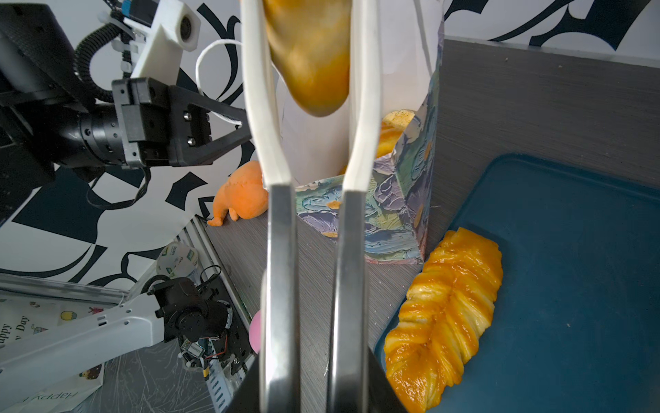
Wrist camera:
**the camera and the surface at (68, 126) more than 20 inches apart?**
no

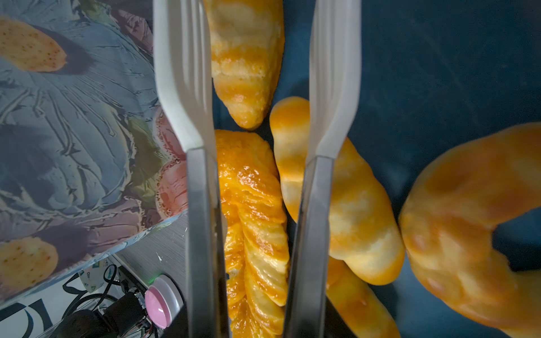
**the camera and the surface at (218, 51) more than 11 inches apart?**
no

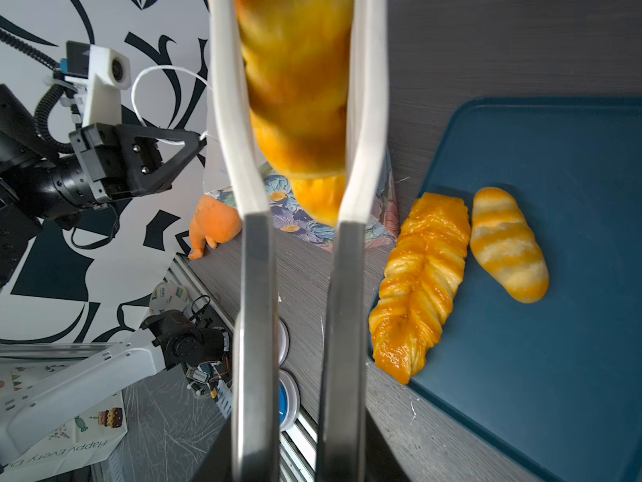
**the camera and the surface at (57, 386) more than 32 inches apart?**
no

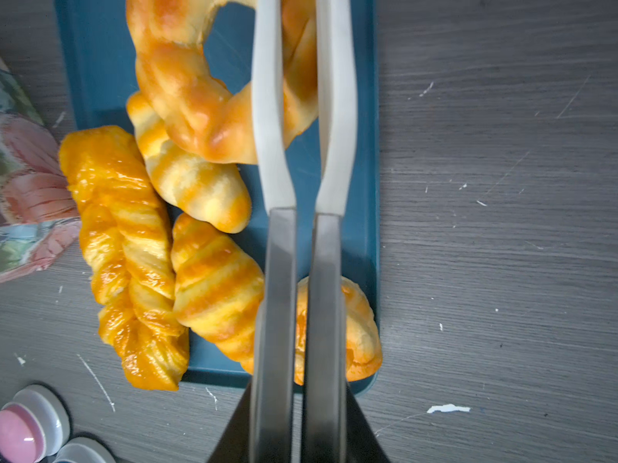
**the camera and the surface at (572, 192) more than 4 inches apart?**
yes

